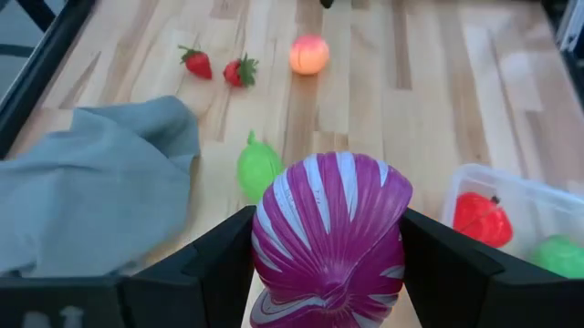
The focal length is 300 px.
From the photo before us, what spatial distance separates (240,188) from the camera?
0.335m

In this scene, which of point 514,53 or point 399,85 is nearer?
point 399,85

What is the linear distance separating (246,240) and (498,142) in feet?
1.306

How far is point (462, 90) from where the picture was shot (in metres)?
0.406

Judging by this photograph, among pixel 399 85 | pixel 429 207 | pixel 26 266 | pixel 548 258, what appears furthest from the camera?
pixel 399 85

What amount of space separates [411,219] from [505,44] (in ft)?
1.648

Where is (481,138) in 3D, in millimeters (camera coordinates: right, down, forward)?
(237, -37, 374)

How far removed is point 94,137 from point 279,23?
30.6cm

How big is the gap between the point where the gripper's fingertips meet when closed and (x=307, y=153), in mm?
249

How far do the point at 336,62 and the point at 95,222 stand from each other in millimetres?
348

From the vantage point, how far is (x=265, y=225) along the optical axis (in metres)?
0.083

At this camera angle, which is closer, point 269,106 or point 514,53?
point 269,106

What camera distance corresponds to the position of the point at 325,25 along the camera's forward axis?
45.4 cm

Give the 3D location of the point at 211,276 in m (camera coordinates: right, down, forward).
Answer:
(-0.018, 0.023, 0.063)

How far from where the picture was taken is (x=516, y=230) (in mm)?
323

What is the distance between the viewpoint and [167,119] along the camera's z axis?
13.08 inches

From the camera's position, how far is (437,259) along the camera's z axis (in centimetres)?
7.3

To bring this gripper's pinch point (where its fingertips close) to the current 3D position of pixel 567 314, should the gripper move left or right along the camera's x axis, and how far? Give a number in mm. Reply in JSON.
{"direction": "right", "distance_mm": 29}

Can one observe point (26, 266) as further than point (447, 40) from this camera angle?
No

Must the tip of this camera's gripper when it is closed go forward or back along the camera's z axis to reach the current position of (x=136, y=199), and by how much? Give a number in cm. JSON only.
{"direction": "forward", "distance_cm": 17.3}

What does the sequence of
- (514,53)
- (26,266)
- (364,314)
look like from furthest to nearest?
(514,53) → (26,266) → (364,314)

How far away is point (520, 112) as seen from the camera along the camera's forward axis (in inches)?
15.49

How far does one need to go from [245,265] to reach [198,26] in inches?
17.79

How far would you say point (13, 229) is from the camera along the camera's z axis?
25.8 centimetres

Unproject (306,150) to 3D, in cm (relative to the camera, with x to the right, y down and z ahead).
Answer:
(1.3, -2.0, 35.8)

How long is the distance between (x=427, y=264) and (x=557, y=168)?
40.3 cm

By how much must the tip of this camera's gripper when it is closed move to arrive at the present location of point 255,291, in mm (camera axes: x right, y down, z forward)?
(-50, 103, 181)
